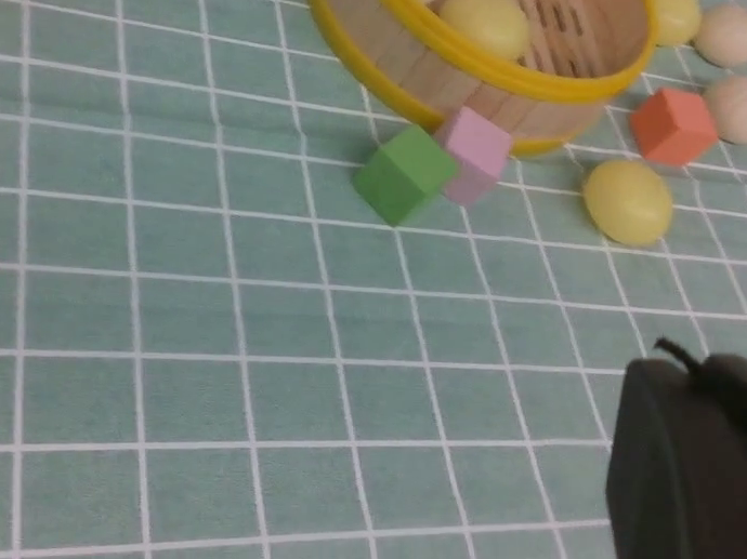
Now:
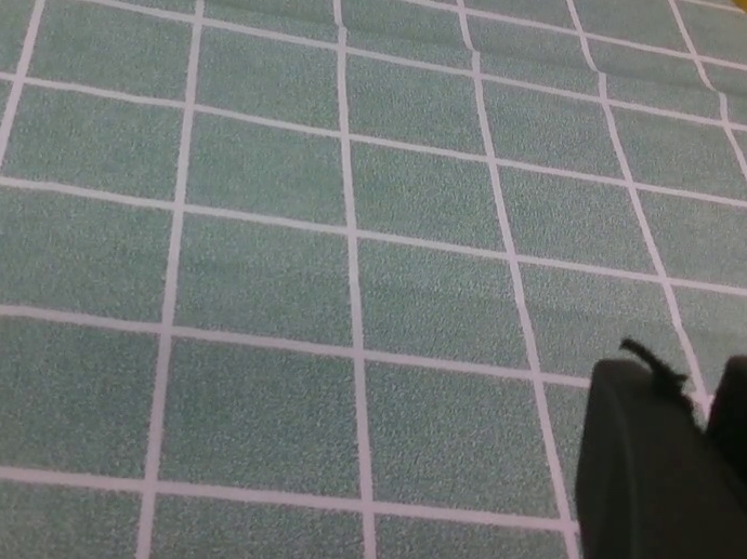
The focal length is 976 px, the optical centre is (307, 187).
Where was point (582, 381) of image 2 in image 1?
[167, 355]
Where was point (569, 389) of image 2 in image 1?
[158, 361]
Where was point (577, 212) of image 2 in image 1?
[184, 236]
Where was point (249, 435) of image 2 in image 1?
out of view
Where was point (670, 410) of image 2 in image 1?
on the gripper
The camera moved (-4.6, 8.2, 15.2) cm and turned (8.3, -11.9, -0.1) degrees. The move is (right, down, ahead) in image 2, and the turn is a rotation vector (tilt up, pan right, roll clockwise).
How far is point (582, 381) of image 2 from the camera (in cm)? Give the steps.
Match in image 1: (167, 355)
Lens distortion: small
Without the rotation = (167, 355) rotated by (-8.3, 11.9, 0.1) degrees = (369, 504)
Parallax in x = 369 - 582 = -213 px
Pixels from centre = 369 - 307 = 62 px
Depth = (focal length × move right - pixels from centre × move ahead) / parallax = (976 × (-4.6) - 62 × 15.2) / (-213) = (-4489.6 - 942.4) / (-213) = -5432 / (-213) = 25.5 cm
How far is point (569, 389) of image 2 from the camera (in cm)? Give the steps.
Match in image 1: (158, 361)
Lens distortion: small
Without the rotation = (158, 361) rotated by (-8.3, 11.9, 0.1) degrees = (360, 510)
Parallax in x = 360 - 569 = -209 px
Pixels from centre = 360 - 307 = 53 px
Depth = (focal length × move right - pixels from centre × move ahead) / parallax = (976 × (-4.6) - 53 × 15.2) / (-209) = (-4489.6 - 805.6) / (-209) = -5295.2 / (-209) = 25.3 cm
